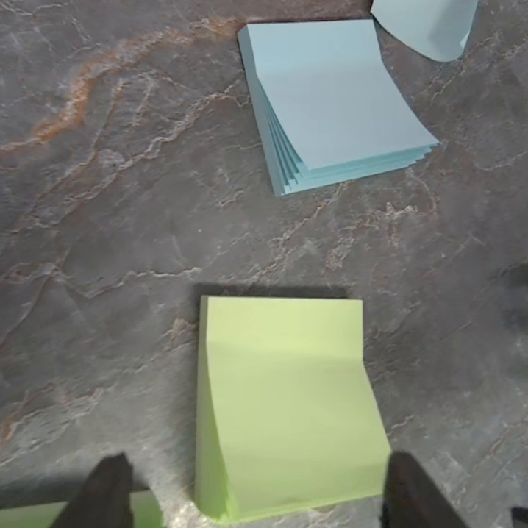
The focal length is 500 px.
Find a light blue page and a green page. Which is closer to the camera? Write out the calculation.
Light blue page: pixel (345, 118), depth ≈ 22.7 cm
Green page: pixel (292, 440), depth ≈ 19.2 cm
Comparison: 19.2 < 22.7
Answer: green page
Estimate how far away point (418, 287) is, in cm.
25.7
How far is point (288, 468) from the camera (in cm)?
18.6
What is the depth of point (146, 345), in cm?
19.5
